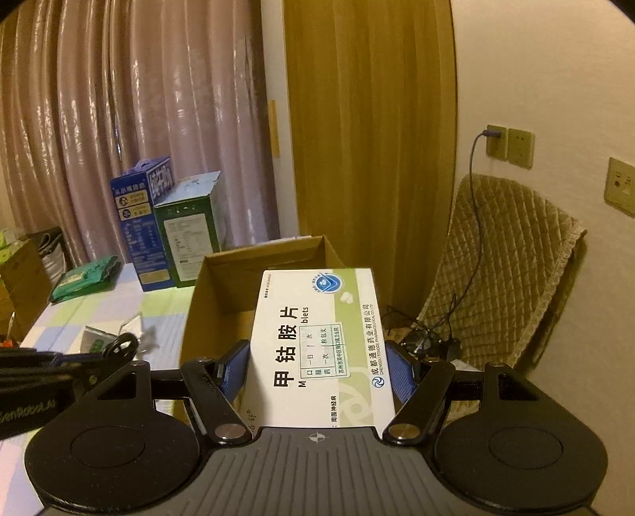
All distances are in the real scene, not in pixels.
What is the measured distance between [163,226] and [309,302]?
524 millimetres

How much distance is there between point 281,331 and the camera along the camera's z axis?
14.1 cm

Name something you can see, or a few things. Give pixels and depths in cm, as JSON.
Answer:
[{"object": "white medicine carton", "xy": [322, 341], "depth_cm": 13.6}]

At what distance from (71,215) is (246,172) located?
110.0 centimetres

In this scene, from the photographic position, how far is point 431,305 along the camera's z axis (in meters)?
0.908

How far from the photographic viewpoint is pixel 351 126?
0.703 metres

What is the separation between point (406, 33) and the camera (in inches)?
23.09

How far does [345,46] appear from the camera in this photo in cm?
59.0

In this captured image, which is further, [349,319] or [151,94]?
[151,94]

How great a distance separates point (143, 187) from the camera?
1.690 feet

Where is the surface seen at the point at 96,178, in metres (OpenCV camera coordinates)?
(-1.227, -0.538, 1.266)

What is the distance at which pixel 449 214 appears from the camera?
900 mm

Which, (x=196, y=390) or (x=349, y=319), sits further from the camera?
(x=349, y=319)

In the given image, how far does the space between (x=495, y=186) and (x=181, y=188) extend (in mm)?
764

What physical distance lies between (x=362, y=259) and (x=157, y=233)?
592 millimetres

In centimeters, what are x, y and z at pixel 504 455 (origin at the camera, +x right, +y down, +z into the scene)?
(3.8, 3.7, 4.3)

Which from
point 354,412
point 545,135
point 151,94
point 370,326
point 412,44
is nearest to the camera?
point 354,412

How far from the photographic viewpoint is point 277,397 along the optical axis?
0.115 m
